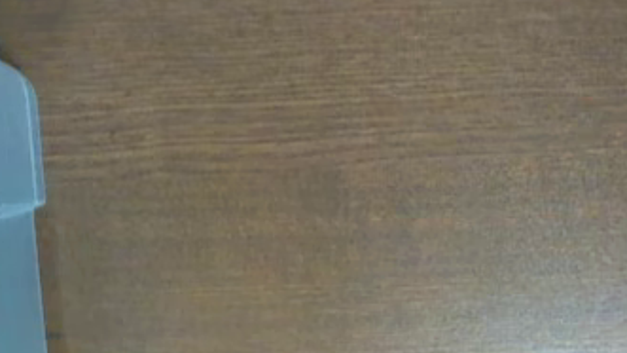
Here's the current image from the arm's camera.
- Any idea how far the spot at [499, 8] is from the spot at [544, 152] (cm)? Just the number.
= 7.7
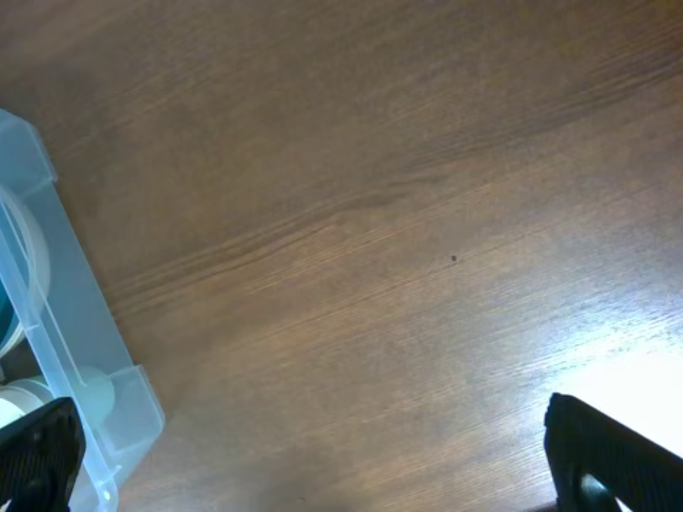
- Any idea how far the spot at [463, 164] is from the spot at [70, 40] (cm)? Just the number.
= 40.2
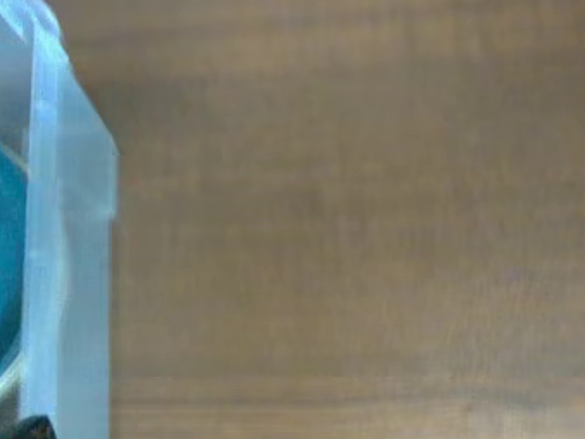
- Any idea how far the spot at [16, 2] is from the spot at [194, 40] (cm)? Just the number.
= 16.6
